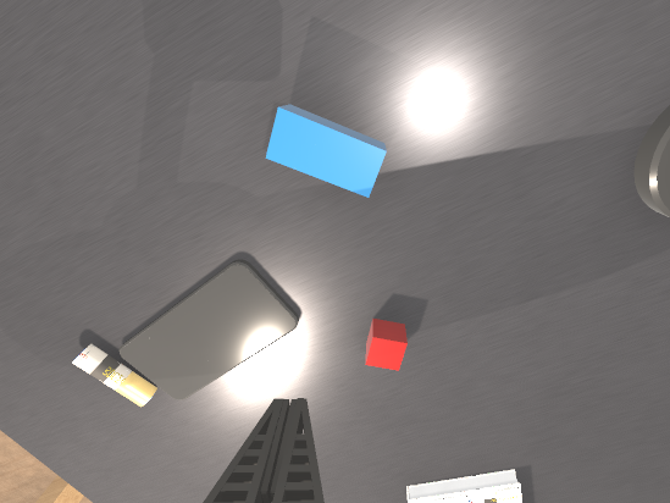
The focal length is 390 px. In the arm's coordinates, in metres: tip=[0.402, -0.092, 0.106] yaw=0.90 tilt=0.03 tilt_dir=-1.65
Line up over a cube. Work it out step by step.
Cube: pixel (386, 344)
Spot straight below the gripper: (337, 225)
Offset right in the picture: about 0.039 m
Offset up in the picture: about -0.091 m
Picture right, in the arm's axes = (cos(yaw), sin(yaw)) = (cos(0.90), sin(0.90)) = (0.622, 0.783)
Picture up, in the arm's axes = (-sin(yaw), cos(yaw)) = (-0.783, 0.622)
Move = offset right * picture right + offset up * picture up = 0.039 * (0.622, 0.783) + (-0.091) * (-0.783, 0.622) = (0.096, -0.026) m
New position = tip + move = (0.402, -0.092) + (0.096, -0.026) = (0.498, -0.118) m
Distance to move = sqrt(0.096^2 + (-0.026)^2) = 0.099 m
Lined up to begin with (within 0.02 m)? 0.099 >= 0.02, so no
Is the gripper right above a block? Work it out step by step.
Block: pixel (325, 149)
Spot straight below the gripper: (337, 225)
Offset right in the picture: about -0.002 m
Offset up in the picture: about 0.060 m
Picture right, in the arm's axes = (cos(yaw), sin(yaw)) = (cos(0.90), sin(0.90)) = (0.622, 0.783)
Picture up, in the arm's axes = (-sin(yaw), cos(yaw)) = (-0.783, 0.622)
Move = offset right * picture right + offset up * picture up = -0.002 * (0.622, 0.783) + 0.060 * (-0.783, 0.622) = (-0.048, 0.036) m
New position = tip + move = (0.402, -0.092) + (-0.048, 0.036) = (0.354, -0.056) m
Distance to move = sqrt((-0.048)^2 + 0.036^2) = 0.060 m
Lined up (within 0.02 m)? 0.060 >= 0.02, so no
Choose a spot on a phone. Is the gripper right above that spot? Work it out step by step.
Phone: pixel (210, 331)
Spot straight below the gripper: (337, 225)
Offset right in the picture: about -0.112 m
Offset up in the picture: about -0.092 m
Picture right, in the arm's axes = (cos(yaw), sin(yaw)) = (cos(0.90), sin(0.90)) = (0.622, 0.783)
Picture up, in the arm's axes = (-sin(yaw), cos(yaw)) = (-0.783, 0.622)
Move = offset right * picture right + offset up * picture up = -0.112 * (0.622, 0.783) + (-0.092) * (-0.783, 0.622) = (0.002, -0.145) m
New position = tip + move = (0.402, -0.092) + (0.002, -0.145) = (0.404, -0.237) m
Distance to move = sqrt(0.002^2 + (-0.145)^2) = 0.145 m
Lined up (within 0.02 m)? 0.145 >= 0.02, so no
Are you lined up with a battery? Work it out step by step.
Battery: pixel (115, 375)
Spot straight below the gripper: (337, 225)
Offset right in the picture: about -0.202 m
Offset up in the picture: about -0.133 m
Picture right, in the arm's axes = (cos(yaw), sin(yaw)) = (cos(0.90), sin(0.90)) = (0.622, 0.783)
Picture up, in the arm's axes = (-sin(yaw), cos(yaw)) = (-0.783, 0.622)
Move = offset right * picture right + offset up * picture up = -0.202 * (0.622, 0.783) + (-0.133) * (-0.783, 0.622) = (-0.022, -0.241) m
New position = tip + move = (0.402, -0.092) + (-0.022, -0.241) = (0.380, -0.333) m
Distance to move = sqrt((-0.022)^2 + (-0.241)^2) = 0.242 m
Lined up (within 0.02 m)? 0.242 >= 0.02, so no
